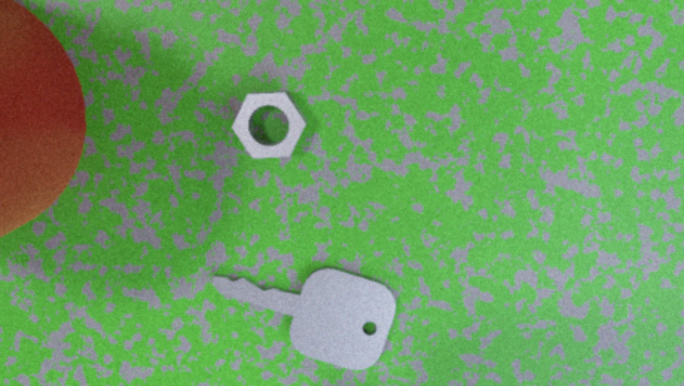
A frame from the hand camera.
<question>Please tell me the depth of the key @ 326,313 as seen from the camera.</question>
<answer>248 mm.</answer>
<question>The nut @ 255,140 is how far from the camera?</question>
<answer>236 mm.</answer>
<question>What's the camera depth reading for point 415,42?</question>
<answer>239 mm.</answer>
<question>Can you tell how far point 23,31 is from the camera?</question>
<answer>222 mm.</answer>
<question>which is nearer, point 37,321 or point 23,129</question>
<answer>Point 23,129.</answer>
<question>If you stretched a string from the nut @ 255,140 straight to point 23,31, how long would it be?</question>
<answer>59 mm.</answer>
<question>From this vantage point, how far off is point 635,3?</question>
<answer>235 mm.</answer>
<question>I want to know how far point 152,89 is from the camera.</question>
<answer>243 mm.</answer>
